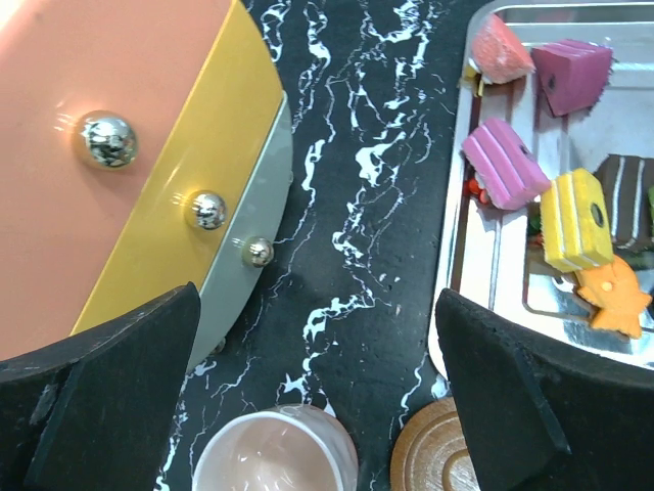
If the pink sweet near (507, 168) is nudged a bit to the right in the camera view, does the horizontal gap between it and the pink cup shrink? No.
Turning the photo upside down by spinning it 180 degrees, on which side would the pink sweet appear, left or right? Left.
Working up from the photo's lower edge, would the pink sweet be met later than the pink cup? Yes.
